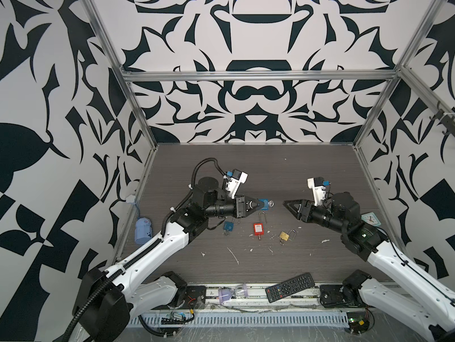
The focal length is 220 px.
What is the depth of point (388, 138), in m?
1.031
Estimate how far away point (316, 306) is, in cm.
74.0
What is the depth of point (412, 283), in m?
0.463
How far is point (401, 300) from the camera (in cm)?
55.3
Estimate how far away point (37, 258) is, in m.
0.571
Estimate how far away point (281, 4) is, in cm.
76.5
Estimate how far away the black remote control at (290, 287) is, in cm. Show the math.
Edge pixels: (266, 296), (313, 278)
Physical size ≈ 18.2 cm
Size in the image = √((313 − 266)² + (296 − 278)²) = 50 px
Depth = focal length × physical size / size in the image = 220 × 18.2 / 50 = 80.1 cm
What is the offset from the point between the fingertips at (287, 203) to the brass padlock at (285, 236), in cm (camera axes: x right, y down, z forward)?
2.3, 16.5, 15.9
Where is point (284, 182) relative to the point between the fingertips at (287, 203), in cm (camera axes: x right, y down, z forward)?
-2.0, -7.5, -6.2
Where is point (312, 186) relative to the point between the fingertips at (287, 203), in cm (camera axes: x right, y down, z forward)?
7.1, -6.2, -5.3
